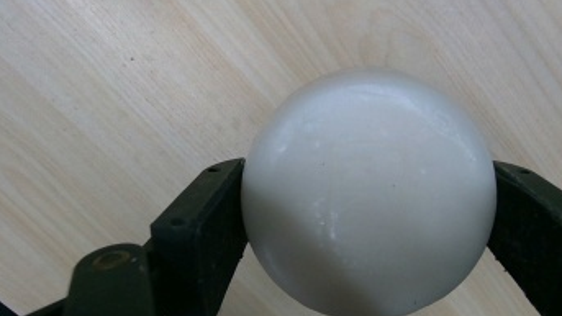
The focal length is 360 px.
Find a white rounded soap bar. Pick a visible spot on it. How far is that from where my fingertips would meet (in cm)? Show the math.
Where the fingertips would meet: at (361, 181), depth: about 11.2 cm
White rounded soap bar: at (369, 180), depth: about 7.3 cm
Ahead = object depth - fingertip depth = 7.3 - 11.2 = -3.9 cm
Right of the fingertips: about -0.1 cm
Down from the fingertips: about -0.2 cm
Distance = sqrt(ahead^2 + right^2 + down^2) = sqrt((-3.9)^2 + (-0.1)^2 + (-0.2)^2) = 3.9 cm
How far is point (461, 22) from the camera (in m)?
0.174
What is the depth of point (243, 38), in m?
0.172
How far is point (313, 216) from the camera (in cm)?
7.6
